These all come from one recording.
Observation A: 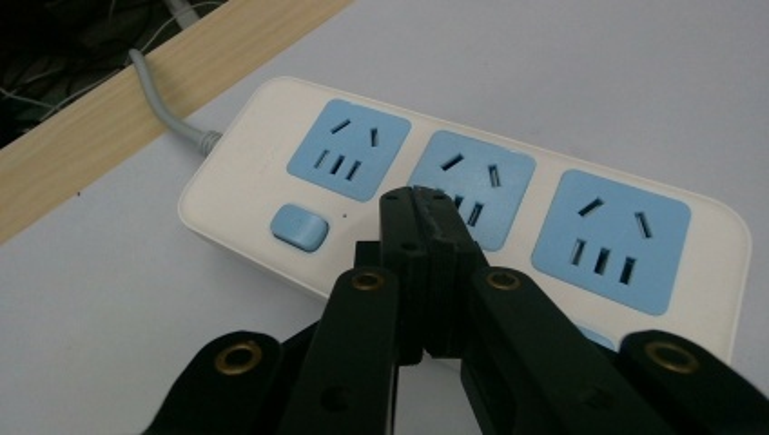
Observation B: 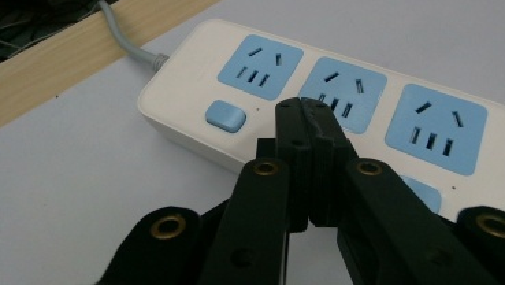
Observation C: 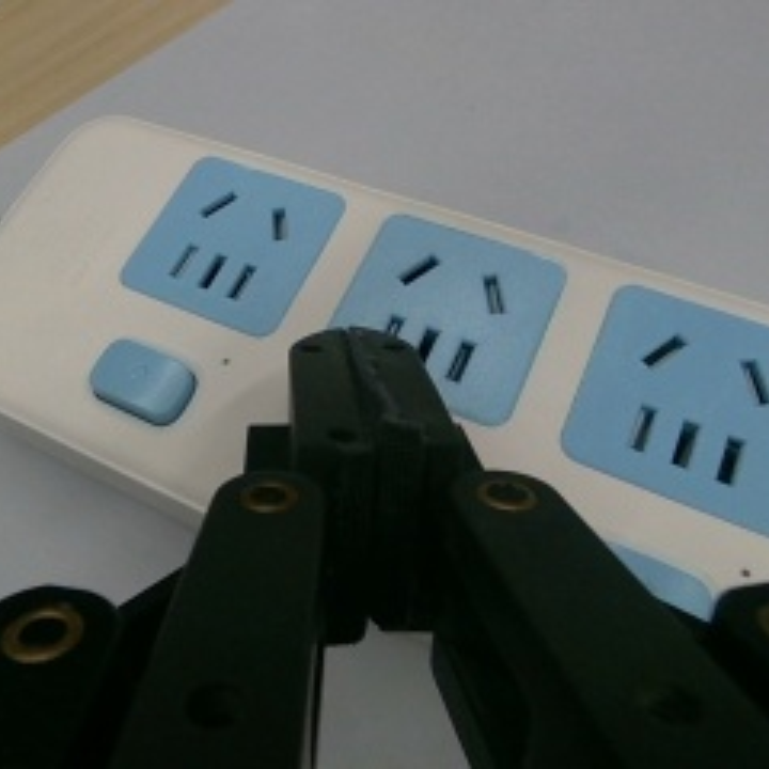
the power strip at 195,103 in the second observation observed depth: 14.2 cm
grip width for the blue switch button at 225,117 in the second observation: 1.2 cm
